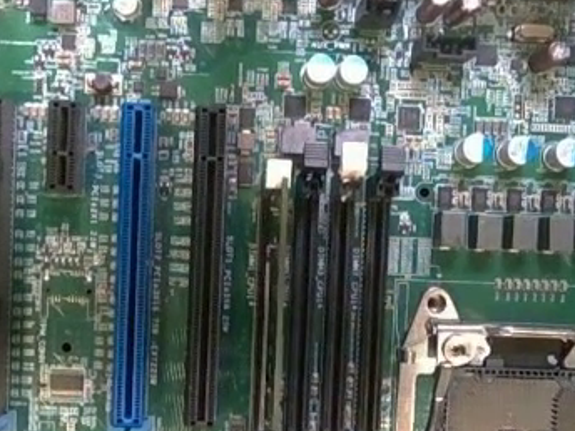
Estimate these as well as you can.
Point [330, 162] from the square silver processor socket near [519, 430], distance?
9.6 cm
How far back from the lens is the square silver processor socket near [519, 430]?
19.5 cm
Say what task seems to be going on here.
It looks like computer hardware work, possibly fitting or removing memory modules, though no action is clearly visible.
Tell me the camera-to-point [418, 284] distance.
19.5 cm
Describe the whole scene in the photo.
The photo is a close-up view of a green circuit board covered with small electronic components. A long blue slot stands among black slots on the left, and a group of narrow memory slots runs down the middle. Part of a metal-framed processor socket shows at the lower right, with silver cylindrical capacitors above it.
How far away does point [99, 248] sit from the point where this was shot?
18.5 cm
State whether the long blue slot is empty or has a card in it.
The long blue slot is empty.
